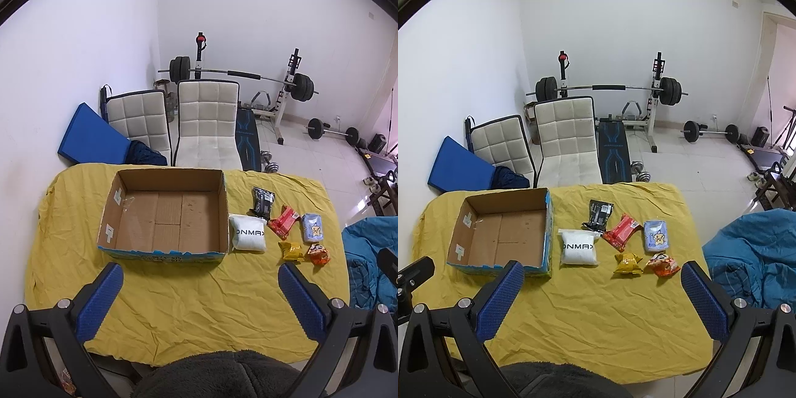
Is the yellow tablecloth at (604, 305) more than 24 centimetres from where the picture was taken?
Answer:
yes
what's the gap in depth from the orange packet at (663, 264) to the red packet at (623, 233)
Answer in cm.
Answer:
9.0 centimetres
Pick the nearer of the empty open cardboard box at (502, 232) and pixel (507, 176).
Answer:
the empty open cardboard box at (502, 232)
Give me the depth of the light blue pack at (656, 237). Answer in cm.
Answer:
55.1 centimetres
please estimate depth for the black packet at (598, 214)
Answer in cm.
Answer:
63.3 centimetres
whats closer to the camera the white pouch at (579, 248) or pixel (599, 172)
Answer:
the white pouch at (579, 248)
